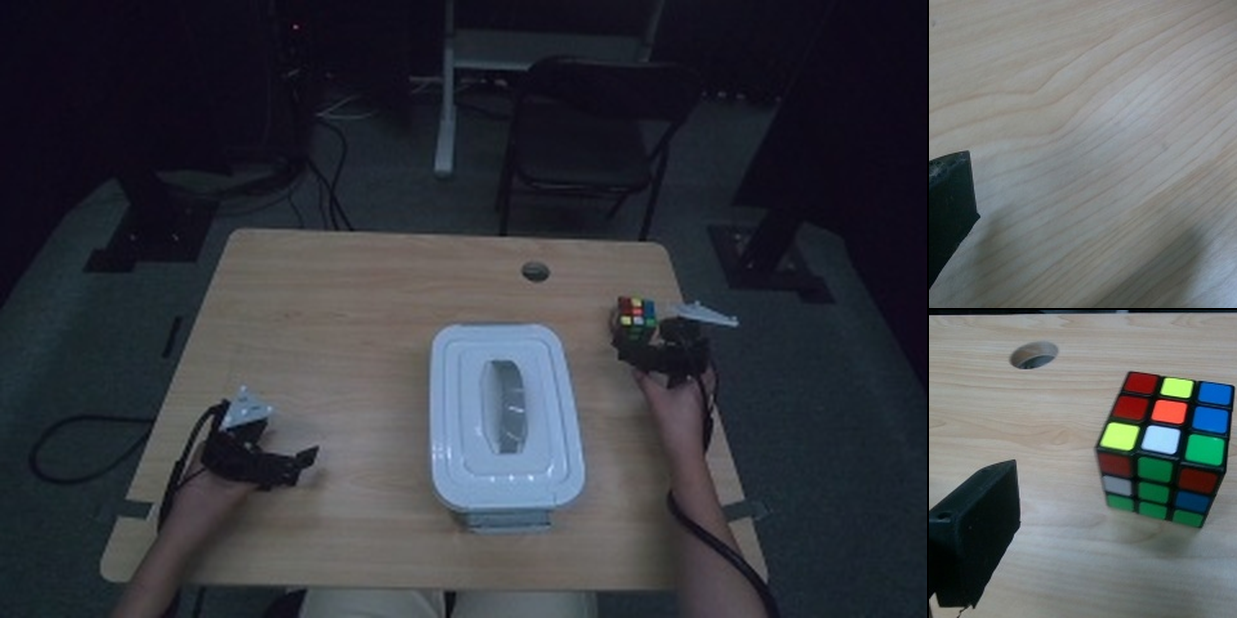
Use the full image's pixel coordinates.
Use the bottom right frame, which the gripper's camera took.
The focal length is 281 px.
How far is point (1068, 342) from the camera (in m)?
0.29
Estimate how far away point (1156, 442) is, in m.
0.12
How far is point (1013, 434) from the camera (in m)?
0.21
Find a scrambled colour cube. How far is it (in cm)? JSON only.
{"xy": [1164, 456], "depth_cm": 11.5}
